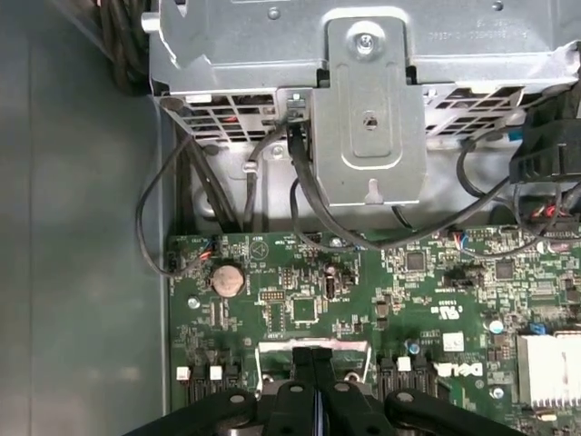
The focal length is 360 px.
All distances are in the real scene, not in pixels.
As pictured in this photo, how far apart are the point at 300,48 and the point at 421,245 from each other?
14.5 centimetres

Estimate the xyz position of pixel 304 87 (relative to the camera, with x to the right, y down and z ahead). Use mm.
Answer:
(7, -60, 160)

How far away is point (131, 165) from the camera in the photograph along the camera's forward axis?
0.195 metres

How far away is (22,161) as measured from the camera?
4.48 inches

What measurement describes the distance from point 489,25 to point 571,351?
20.0cm

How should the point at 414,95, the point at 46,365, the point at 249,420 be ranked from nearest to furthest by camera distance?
the point at 249,420
the point at 46,365
the point at 414,95

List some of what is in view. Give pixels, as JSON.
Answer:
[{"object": "silvery strip", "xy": [313, 343]}]

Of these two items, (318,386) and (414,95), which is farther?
(414,95)

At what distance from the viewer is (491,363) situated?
0.759 feet

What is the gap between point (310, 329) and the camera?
9.23 inches

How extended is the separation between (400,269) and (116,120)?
0.188 meters

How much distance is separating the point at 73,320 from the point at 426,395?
5.15 inches

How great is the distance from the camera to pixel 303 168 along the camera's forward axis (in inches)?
6.62

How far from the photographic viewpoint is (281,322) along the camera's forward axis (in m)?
0.235

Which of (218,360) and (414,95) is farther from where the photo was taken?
(218,360)

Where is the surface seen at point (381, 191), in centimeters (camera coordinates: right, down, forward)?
(4.0, -1.3, 15.6)

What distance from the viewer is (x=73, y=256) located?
0.142 m

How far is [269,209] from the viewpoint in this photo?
253 millimetres
